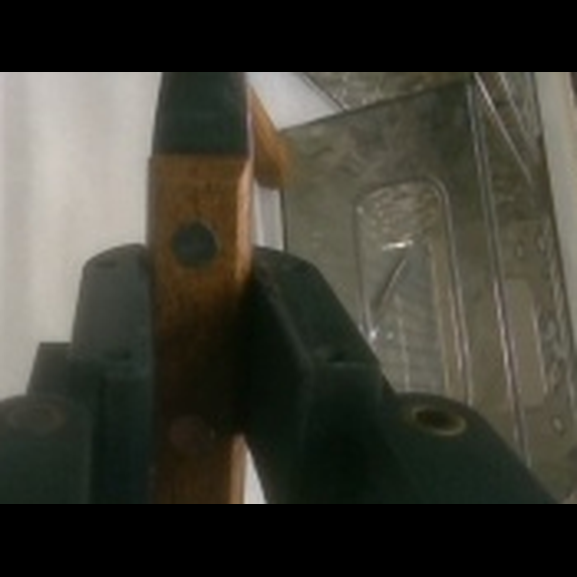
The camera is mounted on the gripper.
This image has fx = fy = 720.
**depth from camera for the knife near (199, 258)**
3.5 in

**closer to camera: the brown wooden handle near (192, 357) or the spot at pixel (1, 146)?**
the brown wooden handle near (192, 357)

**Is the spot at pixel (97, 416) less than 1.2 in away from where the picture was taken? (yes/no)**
no

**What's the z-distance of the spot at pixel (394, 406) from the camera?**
3.0 in

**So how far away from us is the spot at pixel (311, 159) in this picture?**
11.0 in

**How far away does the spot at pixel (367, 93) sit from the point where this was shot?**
13.7 in

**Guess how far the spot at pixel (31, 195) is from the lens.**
6.0 in

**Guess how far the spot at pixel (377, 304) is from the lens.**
10.4 in

